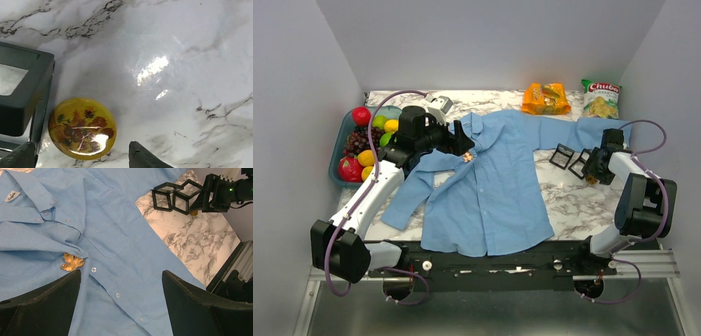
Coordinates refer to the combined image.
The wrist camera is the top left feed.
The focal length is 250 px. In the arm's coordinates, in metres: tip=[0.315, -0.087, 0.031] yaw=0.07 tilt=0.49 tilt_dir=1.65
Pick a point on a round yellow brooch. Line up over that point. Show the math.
Round yellow brooch: pixel (82, 129)
Spot straight below the gripper: (81, 139)
Error right in the picture ≈ 0.001 m
Error up in the picture ≈ 0.007 m
Picture right, in the arm's axes = (cos(yaw), sin(yaw)) = (cos(0.07), sin(0.07)) = (0.998, 0.070)
Picture up, in the arm's axes = (-sin(yaw), cos(yaw)) = (-0.070, 0.998)
Move = error right · picture right + error up · picture up = 0.001 · (0.998, 0.070) + 0.007 · (-0.070, 0.998) = (0.001, 0.007) m
Goal = tip + move = (0.315, -0.087) + (0.001, 0.007) = (0.316, -0.080) m
Length of the move = √(0.001² + 0.007²) = 0.007 m
Already lined up (within 0.02 m)? 0.007 < 0.02, so yes
